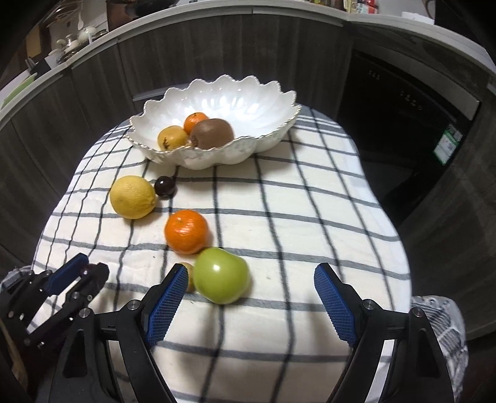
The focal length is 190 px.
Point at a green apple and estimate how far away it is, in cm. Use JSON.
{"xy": [222, 276], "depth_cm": 13.8}
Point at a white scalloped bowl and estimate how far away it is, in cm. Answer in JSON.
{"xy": [267, 93], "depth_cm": 32.4}
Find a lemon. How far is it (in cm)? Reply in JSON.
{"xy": [133, 197], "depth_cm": 18.6}
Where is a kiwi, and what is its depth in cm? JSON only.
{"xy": [212, 132], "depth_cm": 23.1}
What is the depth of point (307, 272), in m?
0.18
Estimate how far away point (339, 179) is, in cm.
25.7
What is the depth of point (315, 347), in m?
0.14
